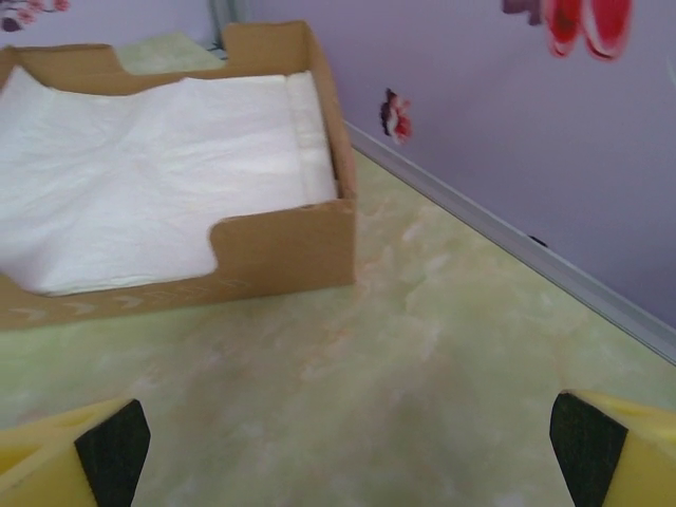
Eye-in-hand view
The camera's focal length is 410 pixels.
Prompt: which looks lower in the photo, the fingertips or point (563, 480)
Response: point (563, 480)

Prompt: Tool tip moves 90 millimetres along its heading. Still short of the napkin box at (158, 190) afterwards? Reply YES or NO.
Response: YES

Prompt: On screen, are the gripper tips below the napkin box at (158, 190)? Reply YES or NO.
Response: YES

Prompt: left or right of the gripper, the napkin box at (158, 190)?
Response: left

